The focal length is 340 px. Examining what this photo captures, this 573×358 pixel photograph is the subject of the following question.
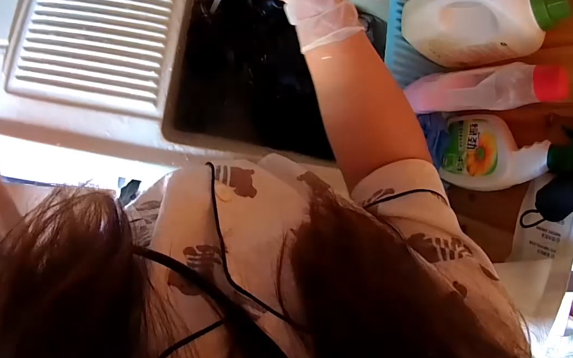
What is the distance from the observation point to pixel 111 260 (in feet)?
0.508

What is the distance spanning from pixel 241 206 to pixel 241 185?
0.101 ft

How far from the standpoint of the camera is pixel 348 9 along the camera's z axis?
27.2 centimetres

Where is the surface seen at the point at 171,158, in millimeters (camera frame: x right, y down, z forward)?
(-148, -25, 416)

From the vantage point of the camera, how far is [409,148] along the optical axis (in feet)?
1.011

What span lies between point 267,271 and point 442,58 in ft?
1.466

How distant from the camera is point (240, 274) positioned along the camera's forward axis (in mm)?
203

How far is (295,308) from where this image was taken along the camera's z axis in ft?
0.593

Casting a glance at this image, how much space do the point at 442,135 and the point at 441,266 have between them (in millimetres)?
375

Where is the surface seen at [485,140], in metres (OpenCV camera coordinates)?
(0.314, -0.045, 0.455)

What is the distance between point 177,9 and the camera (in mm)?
406

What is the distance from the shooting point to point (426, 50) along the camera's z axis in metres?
0.481

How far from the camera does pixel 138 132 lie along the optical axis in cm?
39.9

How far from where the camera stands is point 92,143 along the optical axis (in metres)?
0.375

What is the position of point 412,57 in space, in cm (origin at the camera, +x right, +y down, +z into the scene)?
(21.4, -18.4, 49.5)
